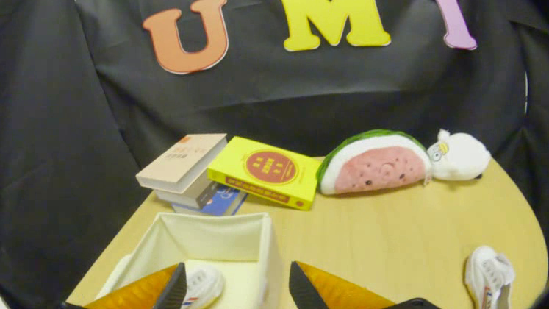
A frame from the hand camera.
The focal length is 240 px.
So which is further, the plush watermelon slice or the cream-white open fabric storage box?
The plush watermelon slice.

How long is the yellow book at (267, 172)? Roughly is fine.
26 centimeters.

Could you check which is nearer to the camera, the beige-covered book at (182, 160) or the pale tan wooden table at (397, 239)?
The pale tan wooden table.

